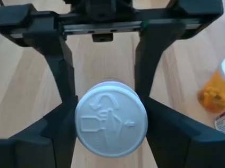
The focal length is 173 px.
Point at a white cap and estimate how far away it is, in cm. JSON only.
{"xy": [110, 117], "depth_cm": 8.6}
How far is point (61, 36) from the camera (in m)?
0.143
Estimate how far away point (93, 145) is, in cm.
8.8
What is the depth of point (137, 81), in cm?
14.0
